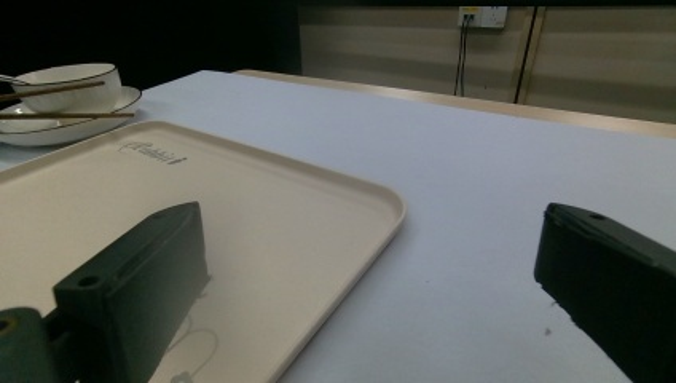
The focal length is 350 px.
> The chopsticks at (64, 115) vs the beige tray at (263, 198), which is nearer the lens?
beige tray
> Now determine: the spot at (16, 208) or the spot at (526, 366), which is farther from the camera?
spot at (16, 208)
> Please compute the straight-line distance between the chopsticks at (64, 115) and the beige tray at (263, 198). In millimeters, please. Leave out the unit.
308
